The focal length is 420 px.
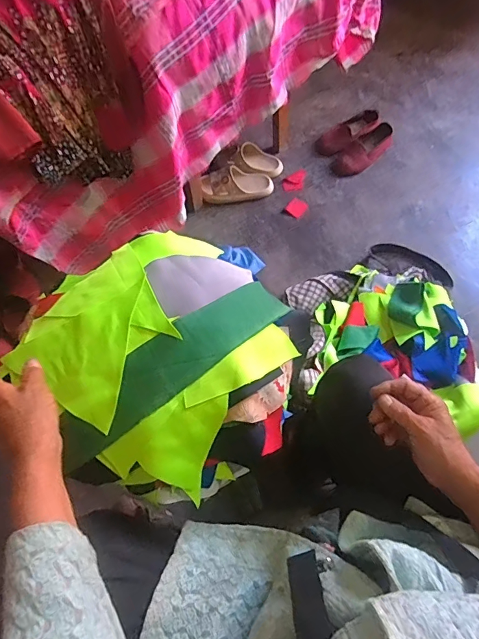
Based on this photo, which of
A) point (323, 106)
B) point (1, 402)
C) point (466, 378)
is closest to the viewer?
point (1, 402)

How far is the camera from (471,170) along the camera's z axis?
1313 millimetres

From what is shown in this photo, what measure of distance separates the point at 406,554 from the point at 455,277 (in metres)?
0.882

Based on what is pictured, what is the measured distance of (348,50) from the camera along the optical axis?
1165 millimetres

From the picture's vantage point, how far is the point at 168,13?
70.3 cm

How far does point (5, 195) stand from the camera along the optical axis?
29.01 inches

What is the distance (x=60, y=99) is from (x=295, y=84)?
53.1 cm

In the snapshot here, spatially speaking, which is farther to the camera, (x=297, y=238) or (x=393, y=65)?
(x=393, y=65)

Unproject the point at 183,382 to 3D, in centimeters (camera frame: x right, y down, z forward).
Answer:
(-6.6, 7.4, 49.8)

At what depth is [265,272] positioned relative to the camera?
1133 mm

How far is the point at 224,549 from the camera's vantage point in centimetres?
50.7

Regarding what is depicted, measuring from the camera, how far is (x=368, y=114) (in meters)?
1.341

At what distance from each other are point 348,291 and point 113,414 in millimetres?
716

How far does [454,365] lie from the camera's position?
92.6cm

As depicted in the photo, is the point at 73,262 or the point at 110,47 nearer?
the point at 110,47

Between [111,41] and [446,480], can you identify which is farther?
[111,41]

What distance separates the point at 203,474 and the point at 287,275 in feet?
2.318

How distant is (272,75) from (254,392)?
28.01 inches

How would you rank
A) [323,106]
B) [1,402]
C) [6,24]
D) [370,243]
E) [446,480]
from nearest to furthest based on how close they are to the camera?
[1,402] < [446,480] < [6,24] < [370,243] < [323,106]

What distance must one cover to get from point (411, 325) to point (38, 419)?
790mm

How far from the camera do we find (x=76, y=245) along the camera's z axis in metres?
0.929

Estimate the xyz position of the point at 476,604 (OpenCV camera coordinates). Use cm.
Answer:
(16.7, 20.1, 29.9)

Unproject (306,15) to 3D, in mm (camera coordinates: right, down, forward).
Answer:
(136, -620, 867)
